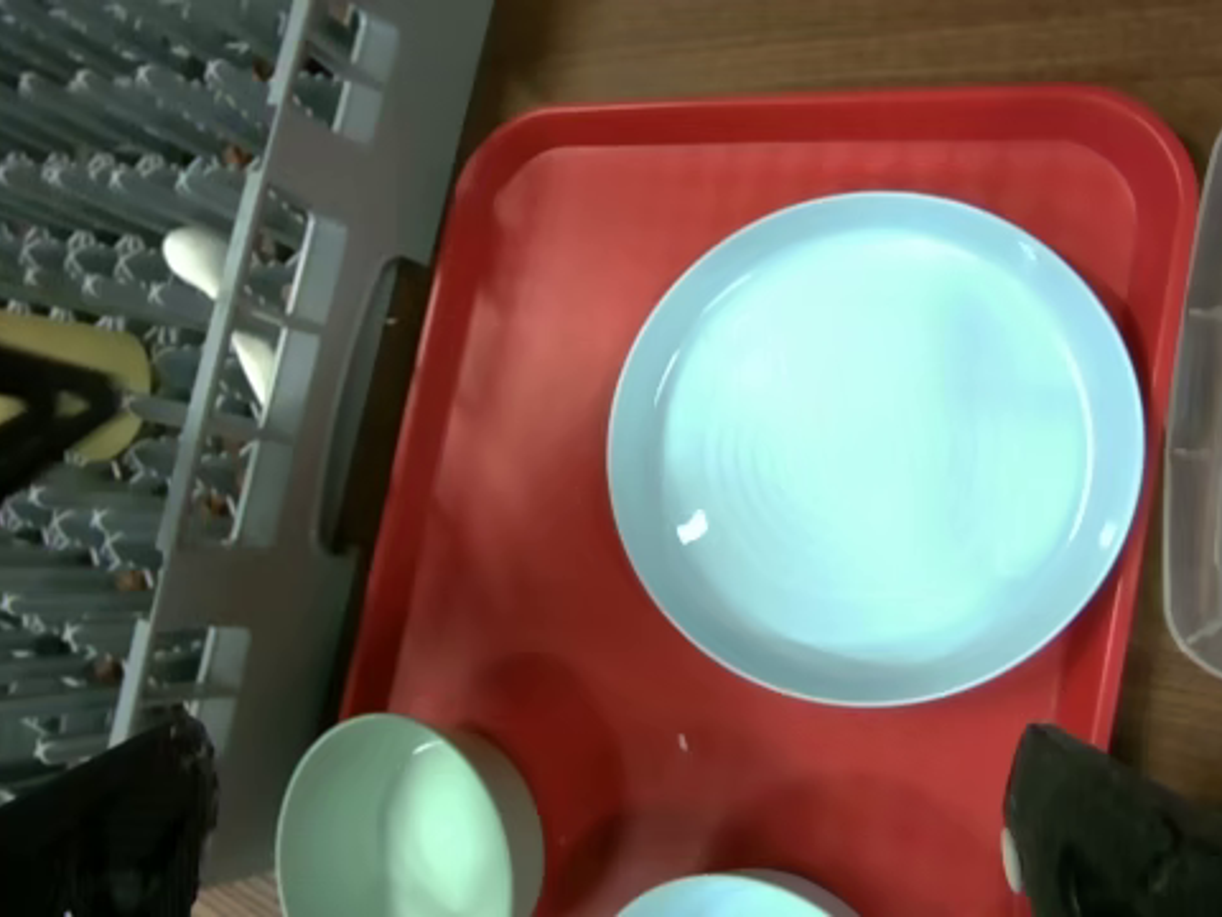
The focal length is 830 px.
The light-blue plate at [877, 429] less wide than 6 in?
no

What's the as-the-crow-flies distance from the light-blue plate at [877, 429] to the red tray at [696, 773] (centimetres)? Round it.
15 cm

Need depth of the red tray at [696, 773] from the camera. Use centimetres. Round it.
32 cm

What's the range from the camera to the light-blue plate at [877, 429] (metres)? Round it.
0.31 m

